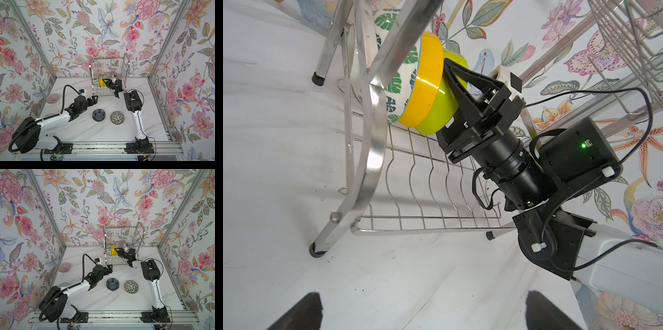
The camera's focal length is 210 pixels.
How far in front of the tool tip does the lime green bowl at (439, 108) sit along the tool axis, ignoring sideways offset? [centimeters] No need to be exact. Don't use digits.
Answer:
Twenty-one centimetres.
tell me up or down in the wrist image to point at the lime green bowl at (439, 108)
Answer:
Up.
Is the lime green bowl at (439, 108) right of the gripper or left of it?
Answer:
Right.
